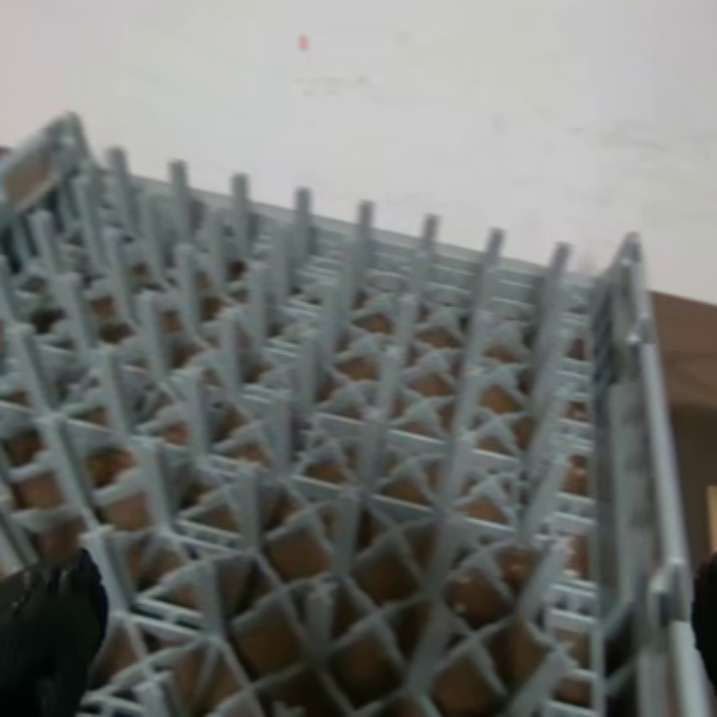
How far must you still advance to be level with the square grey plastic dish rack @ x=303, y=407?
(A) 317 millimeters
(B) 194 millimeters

A

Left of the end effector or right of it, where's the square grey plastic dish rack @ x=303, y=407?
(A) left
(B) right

A

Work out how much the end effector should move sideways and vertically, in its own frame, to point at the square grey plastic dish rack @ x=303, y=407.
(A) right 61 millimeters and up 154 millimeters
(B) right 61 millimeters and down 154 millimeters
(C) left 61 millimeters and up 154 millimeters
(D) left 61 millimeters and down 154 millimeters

D

